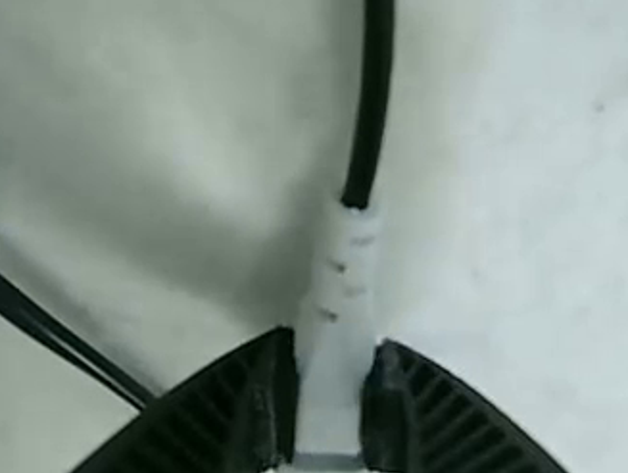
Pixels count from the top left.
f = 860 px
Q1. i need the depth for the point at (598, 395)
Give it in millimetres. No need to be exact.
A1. The camera is 128 mm from the point at (598, 395).

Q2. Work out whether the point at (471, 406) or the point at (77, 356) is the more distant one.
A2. The point at (77, 356) is farther.

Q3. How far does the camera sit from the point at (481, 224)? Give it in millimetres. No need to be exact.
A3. The camera is 108 mm from the point at (481, 224).

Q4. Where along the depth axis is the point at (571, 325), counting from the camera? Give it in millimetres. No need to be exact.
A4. It's 119 mm away.

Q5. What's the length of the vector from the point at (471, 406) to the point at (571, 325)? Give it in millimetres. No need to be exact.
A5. 20 mm

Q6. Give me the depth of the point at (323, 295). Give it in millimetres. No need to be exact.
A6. Around 117 mm.

